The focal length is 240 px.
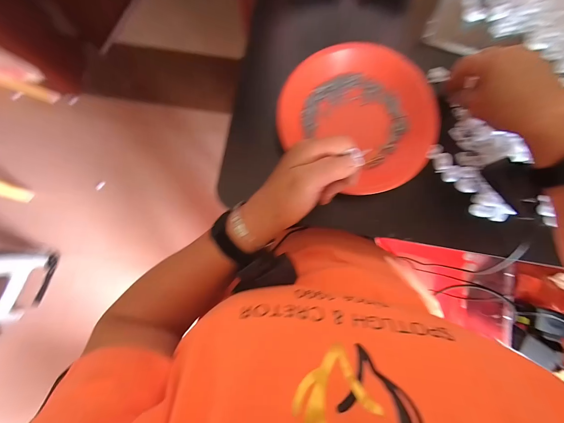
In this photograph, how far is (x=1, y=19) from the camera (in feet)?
2.555

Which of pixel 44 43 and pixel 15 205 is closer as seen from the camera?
pixel 44 43

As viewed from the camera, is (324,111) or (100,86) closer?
(324,111)

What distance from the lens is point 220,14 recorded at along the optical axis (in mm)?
1222

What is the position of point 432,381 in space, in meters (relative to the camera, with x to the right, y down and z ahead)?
(0.104, 0.117, 0.167)

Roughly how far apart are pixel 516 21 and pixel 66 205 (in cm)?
153.3

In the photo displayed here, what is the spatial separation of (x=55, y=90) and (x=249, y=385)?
1.410 meters

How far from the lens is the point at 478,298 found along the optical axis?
565 millimetres

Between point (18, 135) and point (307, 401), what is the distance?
161.4 cm

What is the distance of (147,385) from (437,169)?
1.263 feet

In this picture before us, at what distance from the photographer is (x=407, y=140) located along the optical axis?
318 mm

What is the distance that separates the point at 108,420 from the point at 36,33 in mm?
1322

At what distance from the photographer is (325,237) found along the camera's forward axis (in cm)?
39.2

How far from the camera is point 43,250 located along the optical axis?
39.27 inches

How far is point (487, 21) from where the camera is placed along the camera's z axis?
34.5cm

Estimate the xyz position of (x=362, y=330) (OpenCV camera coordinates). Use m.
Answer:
(0.063, 0.093, 0.189)

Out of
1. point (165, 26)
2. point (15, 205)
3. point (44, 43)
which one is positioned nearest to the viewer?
point (44, 43)

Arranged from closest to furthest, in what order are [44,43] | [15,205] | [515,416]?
1. [515,416]
2. [44,43]
3. [15,205]

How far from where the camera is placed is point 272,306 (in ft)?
0.656

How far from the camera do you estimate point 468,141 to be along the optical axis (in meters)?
0.325

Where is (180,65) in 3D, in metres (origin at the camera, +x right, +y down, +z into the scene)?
(-0.479, -0.693, 1.144)

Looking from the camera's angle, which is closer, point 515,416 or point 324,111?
point 515,416

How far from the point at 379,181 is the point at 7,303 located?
139.6cm
